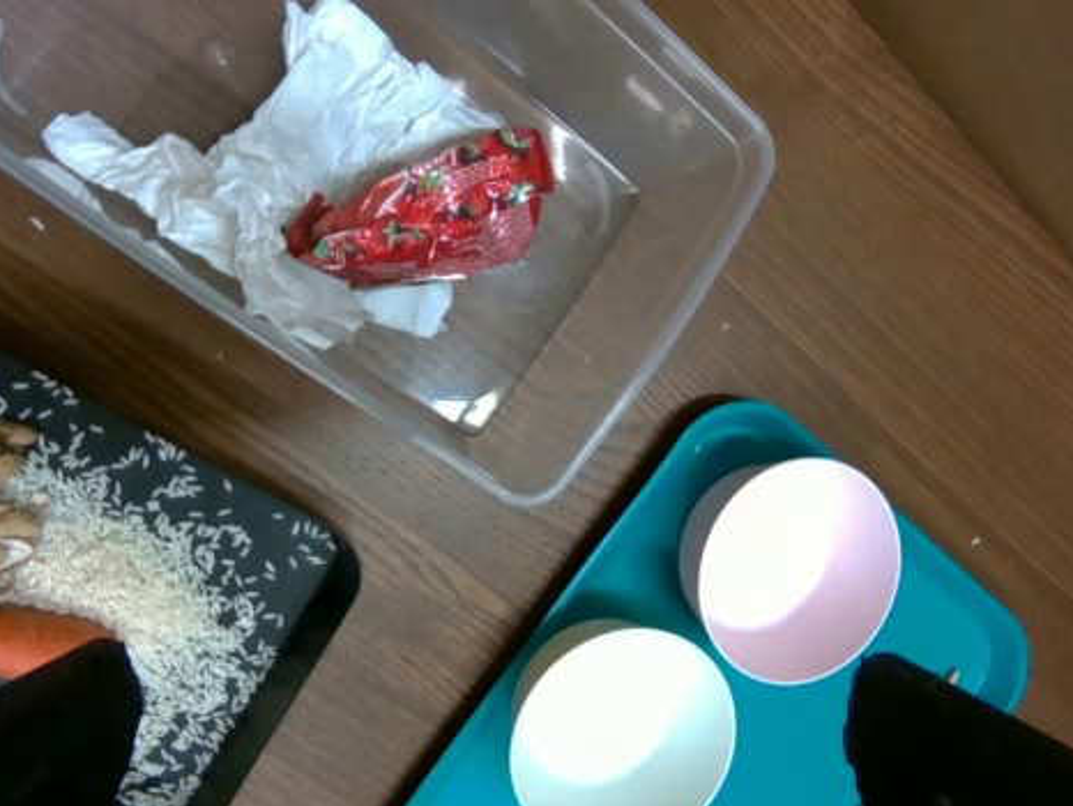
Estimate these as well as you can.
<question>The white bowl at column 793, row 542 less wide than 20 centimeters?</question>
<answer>Yes</answer>
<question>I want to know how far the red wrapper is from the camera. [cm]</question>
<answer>Roughly 31 centimeters</answer>
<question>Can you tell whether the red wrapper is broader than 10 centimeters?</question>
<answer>No</answer>
